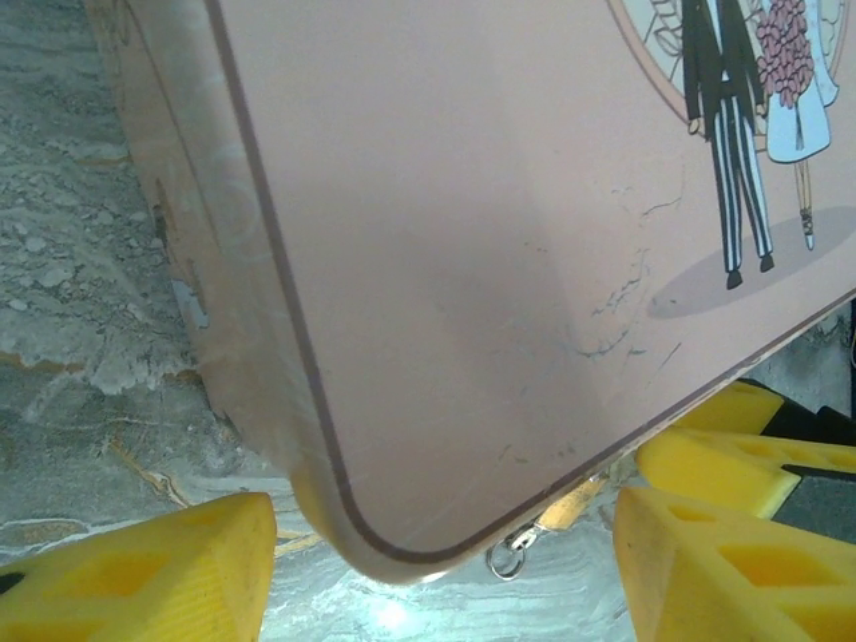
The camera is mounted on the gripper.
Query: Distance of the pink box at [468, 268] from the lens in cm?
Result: ~7.2 cm
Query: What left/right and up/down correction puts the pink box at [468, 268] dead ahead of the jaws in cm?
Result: 0.3 cm to the right, 4.7 cm up
